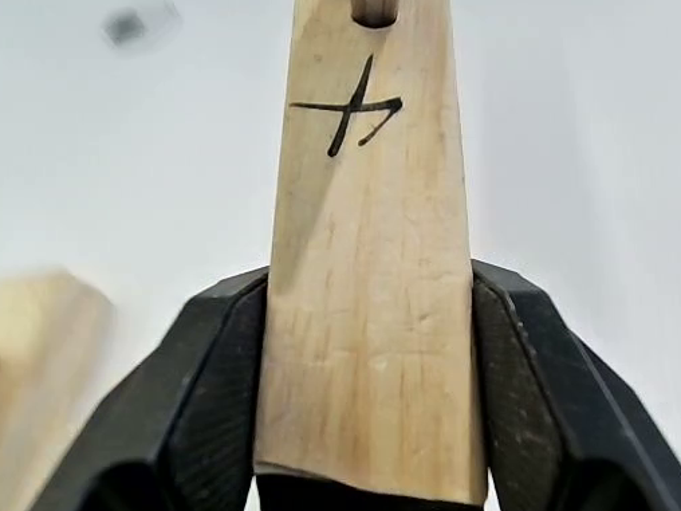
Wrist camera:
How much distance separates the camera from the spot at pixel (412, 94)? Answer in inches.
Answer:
3.8
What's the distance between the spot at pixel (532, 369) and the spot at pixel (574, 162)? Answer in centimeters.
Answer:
16.0
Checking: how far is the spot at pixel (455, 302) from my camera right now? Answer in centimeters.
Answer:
7.8
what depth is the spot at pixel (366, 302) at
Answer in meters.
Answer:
0.081
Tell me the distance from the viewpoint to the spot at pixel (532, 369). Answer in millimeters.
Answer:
59
